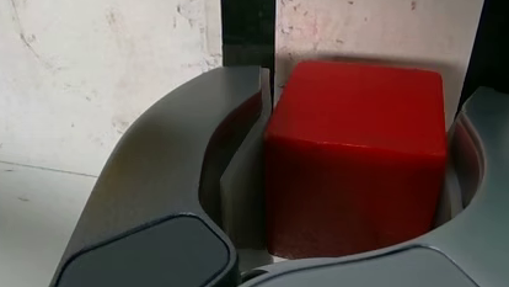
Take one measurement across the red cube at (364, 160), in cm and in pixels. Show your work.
Actual size ~ 3.9 cm
Endpoints: (266, 160), (445, 160)
Size in pixels = 445 - 266 = 179 px
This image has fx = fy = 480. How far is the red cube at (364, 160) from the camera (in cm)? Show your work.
Distance = focal length * actual size / size in pixels = 480 * 3.9 / 179 = 10.5 cm
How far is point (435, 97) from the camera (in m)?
0.121
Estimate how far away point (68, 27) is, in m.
0.172
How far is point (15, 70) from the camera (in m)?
0.187
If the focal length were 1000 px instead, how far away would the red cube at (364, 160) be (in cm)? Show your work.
Distance = focal length * actual size / size in pixels = 1000 * 3.9 / 179 = 21.8 cm
